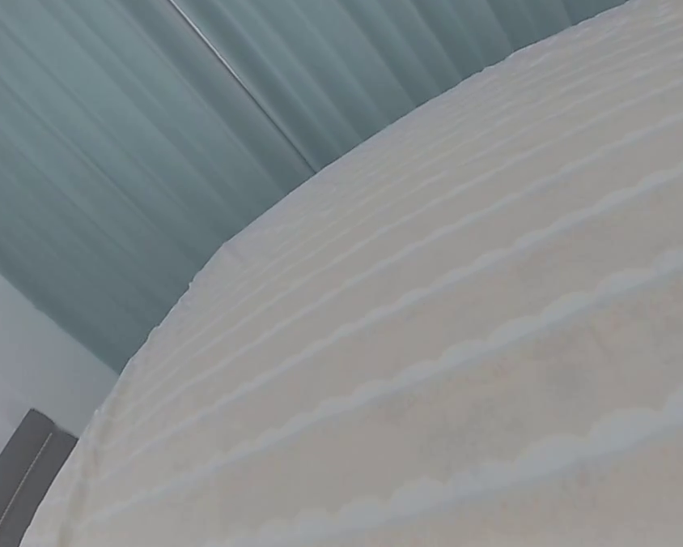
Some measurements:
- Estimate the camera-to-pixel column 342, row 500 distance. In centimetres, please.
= 17.4
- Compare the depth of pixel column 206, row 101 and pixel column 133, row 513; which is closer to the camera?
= pixel column 133, row 513
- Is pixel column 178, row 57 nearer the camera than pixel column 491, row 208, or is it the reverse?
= pixel column 491, row 208
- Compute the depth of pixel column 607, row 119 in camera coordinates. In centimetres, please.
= 33.1
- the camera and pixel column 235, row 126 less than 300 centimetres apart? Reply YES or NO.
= YES
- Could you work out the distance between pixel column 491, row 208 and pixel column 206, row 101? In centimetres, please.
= 144.9
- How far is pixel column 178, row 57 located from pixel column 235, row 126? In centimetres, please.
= 31.8
